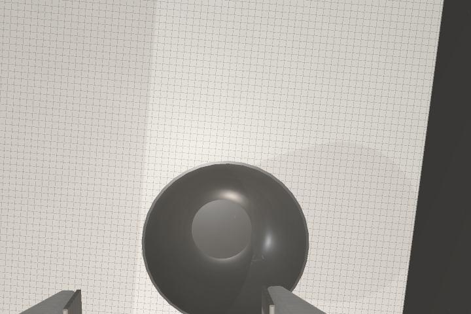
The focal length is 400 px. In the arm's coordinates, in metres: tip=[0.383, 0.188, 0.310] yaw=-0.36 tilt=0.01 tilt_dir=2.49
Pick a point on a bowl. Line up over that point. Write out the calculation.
Bowl: pixel (224, 239)
Going straight down, the gripper lands at: (187, 183)
Error right in the picture ~ 0.042 m
Error up in the picture ~ -0.076 m
Picture right, in the arm's axes = (cos(yaw), sin(yaw)) = (cos(-0.36), sin(-0.36)) = (0.936, -0.352)
Picture up, in the arm's axes = (-sin(yaw), cos(yaw)) = (0.352, 0.936)
Move = error right * picture right + error up * picture up = 0.042 * (0.936, -0.352) + (-0.076) * (0.352, 0.936) = (0.013, -0.086) m
Target = tip + move = (0.383, 0.188) + (0.013, -0.086) = (0.396, 0.102) m
Distance to move = sqrt(0.013**2 + (-0.086)**2) = 0.087 m
Lined up before the move (within 0.02 m)? 0.087 >= 0.02, so no
